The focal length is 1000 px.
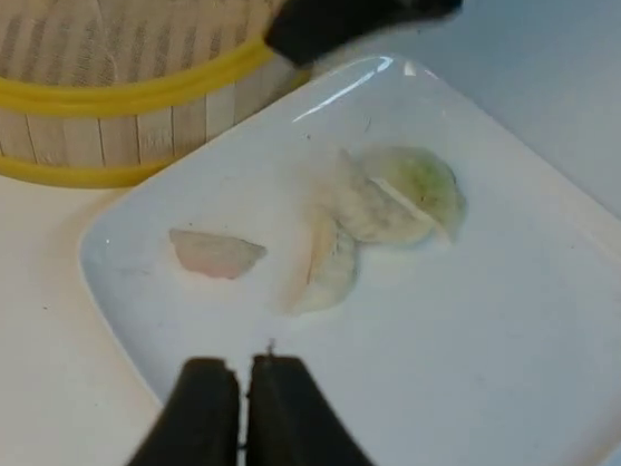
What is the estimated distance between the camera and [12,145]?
0.503 meters

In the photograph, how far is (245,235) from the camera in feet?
1.688

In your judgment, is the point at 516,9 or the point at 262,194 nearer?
the point at 262,194

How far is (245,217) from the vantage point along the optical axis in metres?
0.521

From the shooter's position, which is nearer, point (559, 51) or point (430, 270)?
point (430, 270)

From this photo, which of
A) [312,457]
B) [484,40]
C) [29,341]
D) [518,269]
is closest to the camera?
[312,457]

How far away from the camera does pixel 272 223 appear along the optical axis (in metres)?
0.521

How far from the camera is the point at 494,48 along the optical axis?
0.614 m

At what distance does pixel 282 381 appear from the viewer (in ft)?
0.357

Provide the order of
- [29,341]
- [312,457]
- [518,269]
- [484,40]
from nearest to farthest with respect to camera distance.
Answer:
[312,457]
[29,341]
[518,269]
[484,40]

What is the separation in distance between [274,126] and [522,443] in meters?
0.205

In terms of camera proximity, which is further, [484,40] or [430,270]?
[484,40]

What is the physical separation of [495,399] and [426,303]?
0.056 meters

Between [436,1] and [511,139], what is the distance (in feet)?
0.674

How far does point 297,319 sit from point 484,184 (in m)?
0.134

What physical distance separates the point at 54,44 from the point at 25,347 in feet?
0.579

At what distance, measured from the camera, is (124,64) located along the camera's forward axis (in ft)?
1.778

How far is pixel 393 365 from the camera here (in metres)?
0.483

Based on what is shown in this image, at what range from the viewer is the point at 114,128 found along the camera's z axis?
19.42 inches

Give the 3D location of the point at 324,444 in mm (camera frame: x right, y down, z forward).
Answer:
(1, 19, 94)

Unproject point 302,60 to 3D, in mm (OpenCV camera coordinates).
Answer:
(-3, -69, 400)

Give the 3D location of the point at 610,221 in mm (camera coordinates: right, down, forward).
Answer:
(152, -6, 530)

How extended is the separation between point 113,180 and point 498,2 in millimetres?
275
